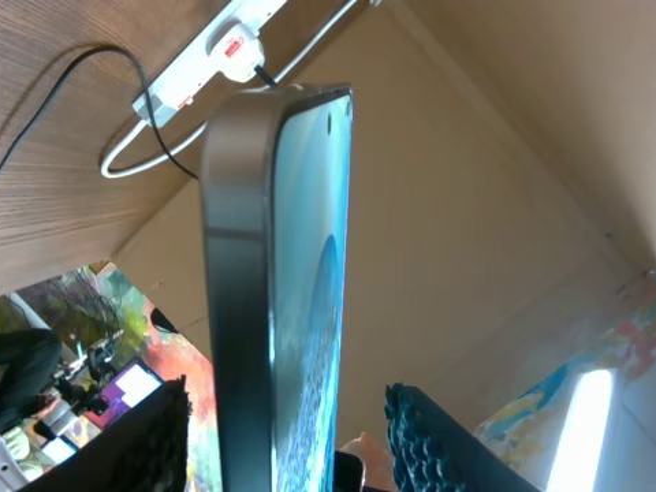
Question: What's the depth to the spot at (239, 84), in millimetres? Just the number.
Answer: 664

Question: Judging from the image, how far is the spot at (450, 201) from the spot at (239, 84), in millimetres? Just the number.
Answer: 445

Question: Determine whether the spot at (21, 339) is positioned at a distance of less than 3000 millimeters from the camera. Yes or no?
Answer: yes

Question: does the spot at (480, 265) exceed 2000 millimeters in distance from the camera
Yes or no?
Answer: no

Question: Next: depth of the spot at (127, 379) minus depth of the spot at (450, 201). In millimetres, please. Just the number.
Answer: 1408

